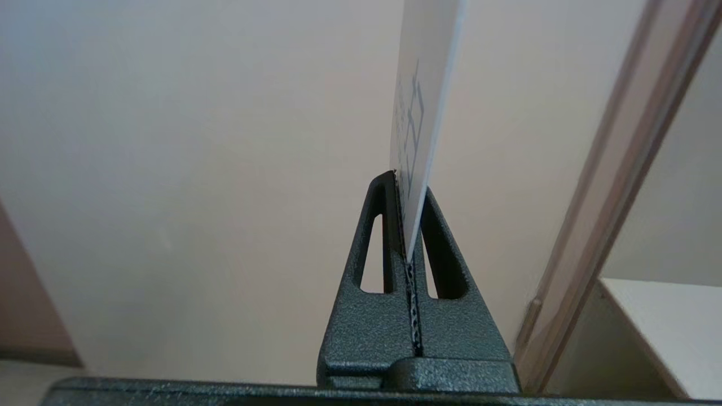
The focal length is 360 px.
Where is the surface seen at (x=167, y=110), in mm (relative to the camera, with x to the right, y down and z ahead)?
(-270, -131, 498)

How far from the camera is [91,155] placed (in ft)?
1.776

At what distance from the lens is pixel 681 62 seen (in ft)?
1.337

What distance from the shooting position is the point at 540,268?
1.911ft

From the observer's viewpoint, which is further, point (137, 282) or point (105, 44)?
point (137, 282)

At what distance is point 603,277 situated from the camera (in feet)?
1.779

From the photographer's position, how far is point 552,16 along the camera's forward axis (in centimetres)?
41.0

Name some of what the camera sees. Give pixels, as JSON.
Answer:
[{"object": "sign", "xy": [426, 90]}]

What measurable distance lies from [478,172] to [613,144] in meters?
0.171

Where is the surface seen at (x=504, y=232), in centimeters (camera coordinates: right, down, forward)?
(21.7, 4.2, 55.5)

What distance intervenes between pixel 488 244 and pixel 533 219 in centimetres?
7.6

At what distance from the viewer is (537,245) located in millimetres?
562

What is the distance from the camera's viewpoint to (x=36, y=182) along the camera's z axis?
571 mm

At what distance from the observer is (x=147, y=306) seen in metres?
0.692

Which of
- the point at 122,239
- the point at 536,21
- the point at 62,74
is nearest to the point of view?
the point at 536,21

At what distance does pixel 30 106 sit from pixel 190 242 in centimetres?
29.0

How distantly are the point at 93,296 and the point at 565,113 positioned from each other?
0.858m

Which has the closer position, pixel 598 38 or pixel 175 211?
pixel 598 38
